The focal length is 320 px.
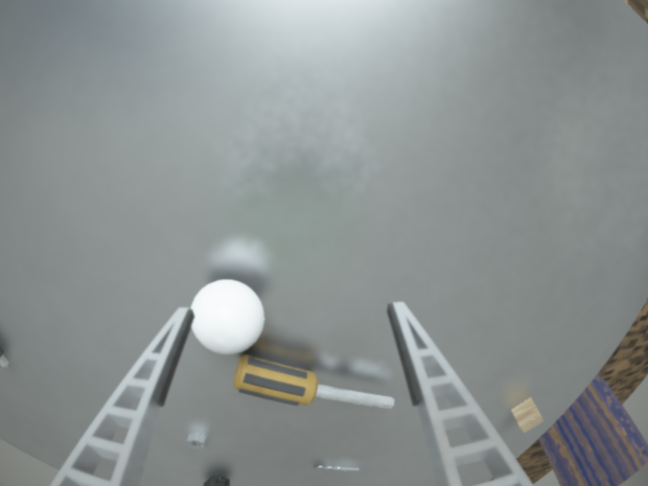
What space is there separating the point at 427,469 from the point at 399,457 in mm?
88

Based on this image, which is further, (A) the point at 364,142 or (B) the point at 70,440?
(B) the point at 70,440

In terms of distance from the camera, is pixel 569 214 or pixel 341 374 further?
pixel 341 374

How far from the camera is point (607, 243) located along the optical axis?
195 millimetres

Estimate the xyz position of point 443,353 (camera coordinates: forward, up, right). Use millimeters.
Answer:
(231, -88, 95)

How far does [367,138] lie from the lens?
153 millimetres

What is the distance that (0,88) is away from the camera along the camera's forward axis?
0.369 feet

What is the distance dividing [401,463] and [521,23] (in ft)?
1.49

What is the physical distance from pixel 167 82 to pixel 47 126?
0.09 metres

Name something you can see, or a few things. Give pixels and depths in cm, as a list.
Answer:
- screwdriver [294,385]: 20.4 cm
- block [527,415]: 27.5 cm
- ball [227,317]: 15.3 cm

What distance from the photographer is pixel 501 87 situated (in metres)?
0.14

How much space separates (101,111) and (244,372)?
0.600 ft

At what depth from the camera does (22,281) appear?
180 mm

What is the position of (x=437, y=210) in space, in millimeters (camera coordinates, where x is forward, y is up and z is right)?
(174, 18, 65)

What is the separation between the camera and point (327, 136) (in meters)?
0.15

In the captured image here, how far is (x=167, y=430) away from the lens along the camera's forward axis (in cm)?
27.3

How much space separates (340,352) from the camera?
0.22 metres

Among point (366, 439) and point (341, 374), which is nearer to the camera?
point (341, 374)
